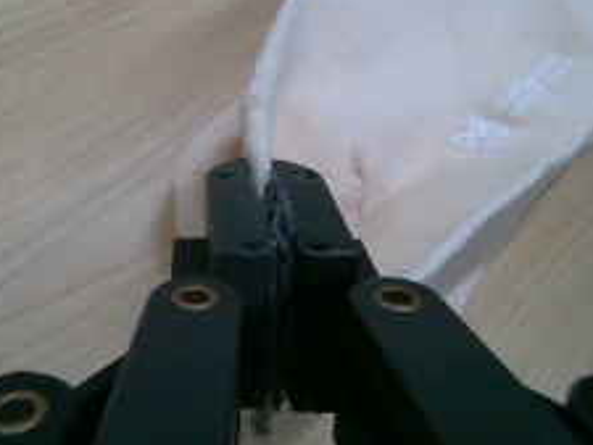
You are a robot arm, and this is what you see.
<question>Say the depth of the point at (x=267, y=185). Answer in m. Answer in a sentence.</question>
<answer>The point at (x=267, y=185) sits about 0.106 m away.</answer>
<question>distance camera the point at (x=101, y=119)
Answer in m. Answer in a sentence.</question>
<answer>It's 0.138 m away.</answer>
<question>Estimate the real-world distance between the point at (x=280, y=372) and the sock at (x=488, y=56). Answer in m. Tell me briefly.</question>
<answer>Best guess: 0.124 m.</answer>
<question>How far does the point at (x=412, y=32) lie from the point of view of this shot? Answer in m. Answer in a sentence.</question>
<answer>It's 0.168 m away.</answer>
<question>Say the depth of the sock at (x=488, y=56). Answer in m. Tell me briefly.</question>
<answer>0.173 m or so.</answer>
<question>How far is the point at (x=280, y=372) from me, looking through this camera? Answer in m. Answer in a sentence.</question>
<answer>That's 0.090 m.</answer>
